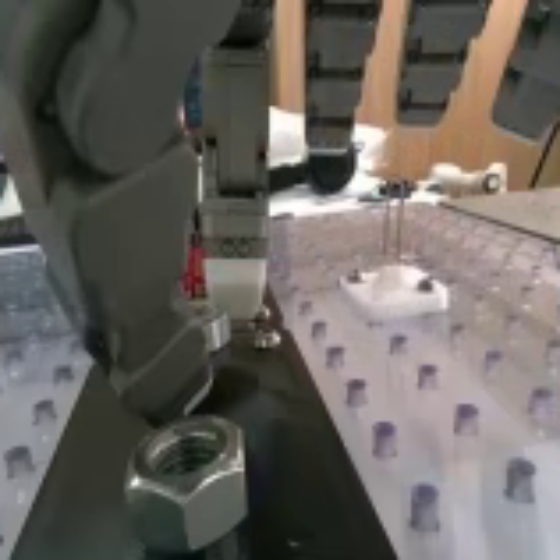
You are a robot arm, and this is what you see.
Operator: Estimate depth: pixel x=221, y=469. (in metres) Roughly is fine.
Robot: I'd estimate 0.08 metres.
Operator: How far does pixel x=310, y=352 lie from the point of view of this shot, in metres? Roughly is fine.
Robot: Depth: 0.18 metres.
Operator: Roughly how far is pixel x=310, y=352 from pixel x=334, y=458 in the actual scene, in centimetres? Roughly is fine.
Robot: Just about 7 centimetres.
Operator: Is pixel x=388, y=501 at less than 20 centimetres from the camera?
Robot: Yes
